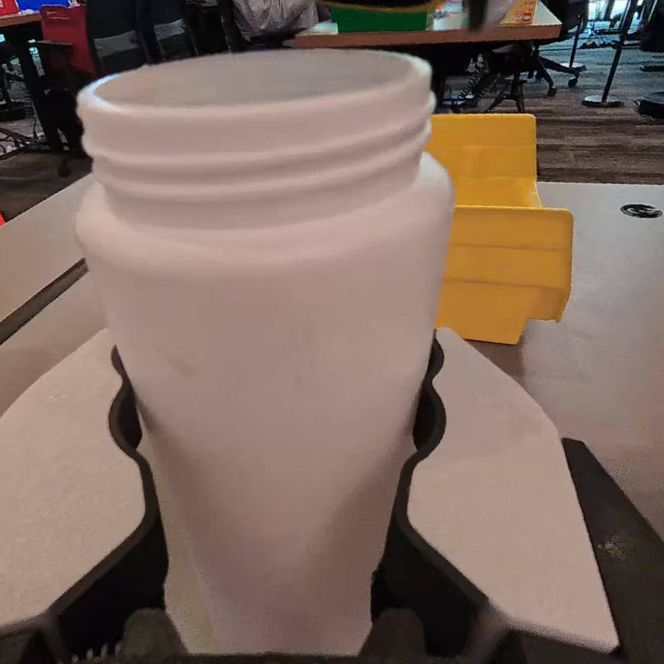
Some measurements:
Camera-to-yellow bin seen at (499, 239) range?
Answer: It's 297 millimetres away.
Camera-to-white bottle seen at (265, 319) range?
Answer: It's 72 millimetres away.
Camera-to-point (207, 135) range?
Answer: It's 62 millimetres away.
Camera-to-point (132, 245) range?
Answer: It's 70 millimetres away.
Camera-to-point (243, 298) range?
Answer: It's 70 millimetres away.
